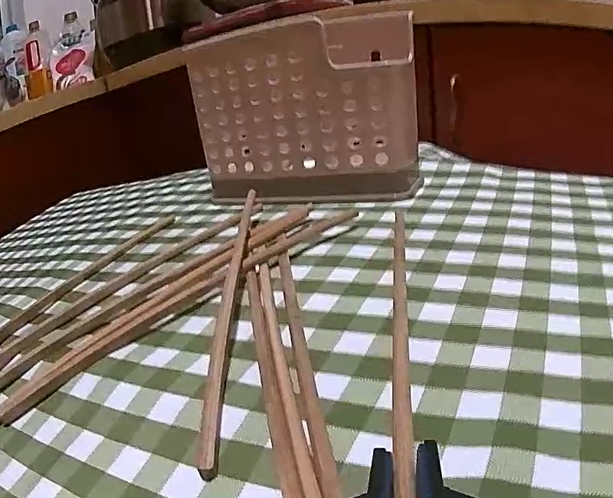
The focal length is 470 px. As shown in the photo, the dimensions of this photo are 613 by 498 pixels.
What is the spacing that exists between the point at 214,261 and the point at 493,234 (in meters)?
0.170

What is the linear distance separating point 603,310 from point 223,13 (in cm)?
106.3

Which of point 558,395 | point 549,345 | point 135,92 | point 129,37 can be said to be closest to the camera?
point 558,395

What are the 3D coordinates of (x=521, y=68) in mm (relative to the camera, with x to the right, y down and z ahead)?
(280, -267, 576)

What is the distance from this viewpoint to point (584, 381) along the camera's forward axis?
0.475 ft

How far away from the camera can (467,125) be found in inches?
25.76

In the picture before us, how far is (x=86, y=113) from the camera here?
0.944 meters

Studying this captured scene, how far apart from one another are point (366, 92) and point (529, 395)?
244mm

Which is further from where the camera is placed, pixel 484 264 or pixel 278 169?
pixel 278 169

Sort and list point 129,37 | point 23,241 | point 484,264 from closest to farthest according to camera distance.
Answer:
1. point 484,264
2. point 23,241
3. point 129,37

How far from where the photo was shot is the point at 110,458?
0.157 metres

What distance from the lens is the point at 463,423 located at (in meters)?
0.140

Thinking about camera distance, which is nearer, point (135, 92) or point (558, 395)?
point (558, 395)

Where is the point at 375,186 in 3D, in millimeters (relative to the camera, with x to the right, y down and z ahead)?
(51, -48, 352)

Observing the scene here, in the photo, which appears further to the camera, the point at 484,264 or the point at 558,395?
the point at 484,264

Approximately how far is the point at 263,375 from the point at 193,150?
82.1 centimetres

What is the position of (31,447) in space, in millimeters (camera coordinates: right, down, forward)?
(-128, 78, 171)

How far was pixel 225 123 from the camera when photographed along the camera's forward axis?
1.262 ft

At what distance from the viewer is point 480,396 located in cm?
15.0

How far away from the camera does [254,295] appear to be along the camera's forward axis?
9.35 inches

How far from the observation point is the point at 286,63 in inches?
13.14

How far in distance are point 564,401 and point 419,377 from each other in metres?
0.055

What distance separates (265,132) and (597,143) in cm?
47.6
